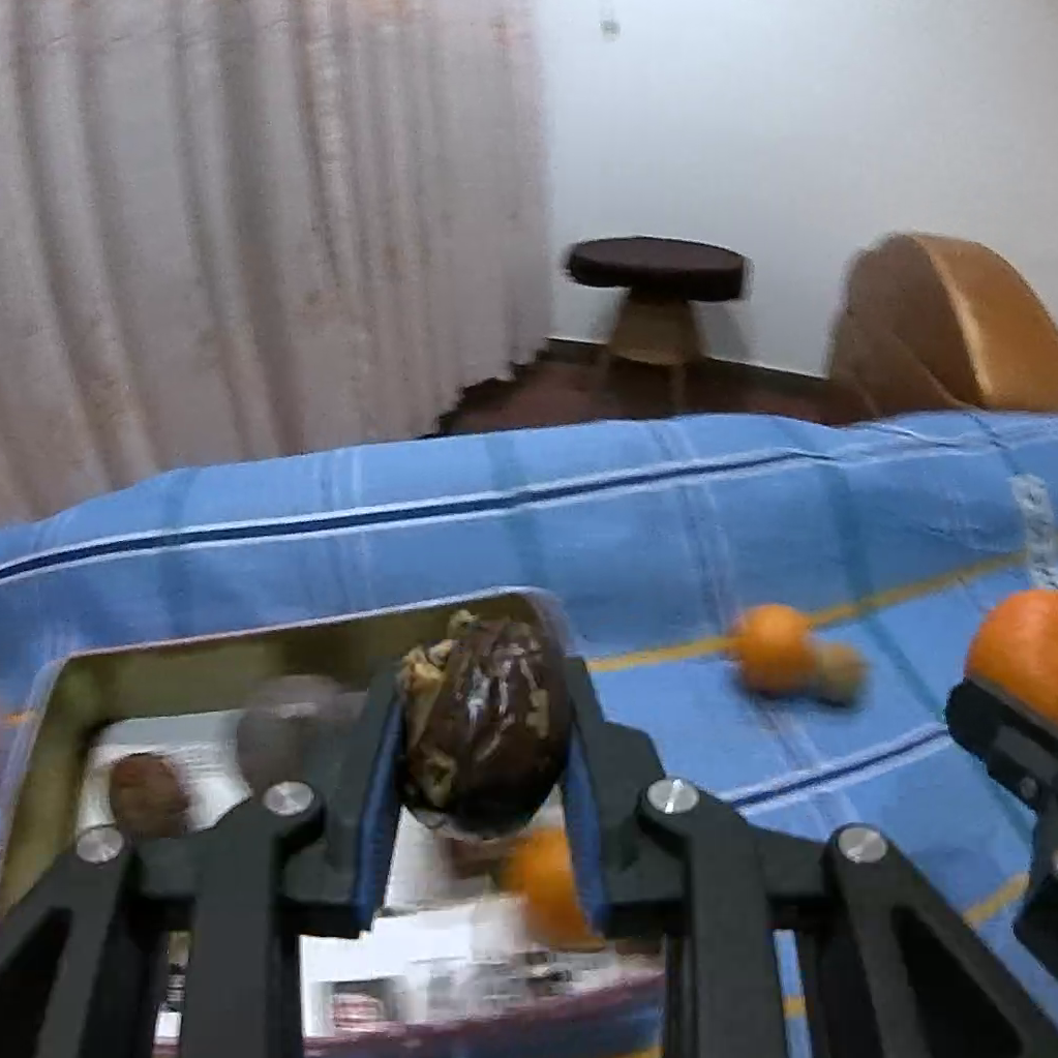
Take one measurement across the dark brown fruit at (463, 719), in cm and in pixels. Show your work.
True span ~ 2.7 cm
Edge pixels: (402, 720), (571, 719)
Span in the image = sqrt((571 - 402)**2 + (720 - 719)**2) = 169 px
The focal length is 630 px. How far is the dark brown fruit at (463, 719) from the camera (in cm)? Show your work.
Depth = focal length * true span / span in the image = 630 * 2.7 / 169 = 10.1 cm
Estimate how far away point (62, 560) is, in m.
0.260
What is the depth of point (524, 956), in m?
0.158
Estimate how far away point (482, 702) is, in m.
0.094
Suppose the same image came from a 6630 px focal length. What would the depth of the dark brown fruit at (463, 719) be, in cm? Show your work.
Depth = focal length * true span / span in the image = 6630 * 2.7 / 169 = 105.9 cm
